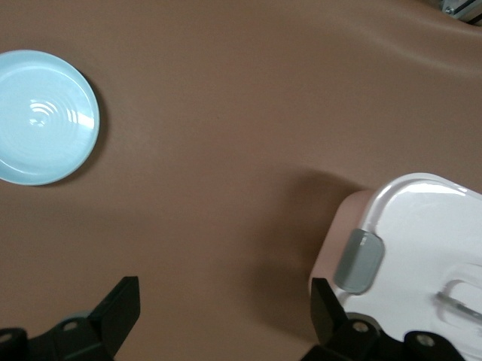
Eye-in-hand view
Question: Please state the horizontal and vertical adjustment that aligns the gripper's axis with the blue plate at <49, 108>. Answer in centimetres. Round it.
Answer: 27 cm left, then 15 cm up

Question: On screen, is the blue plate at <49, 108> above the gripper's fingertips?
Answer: yes

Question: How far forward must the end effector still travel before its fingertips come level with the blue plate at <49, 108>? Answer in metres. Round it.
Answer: roughly 0.26 m

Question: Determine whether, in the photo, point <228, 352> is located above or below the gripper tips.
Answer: below

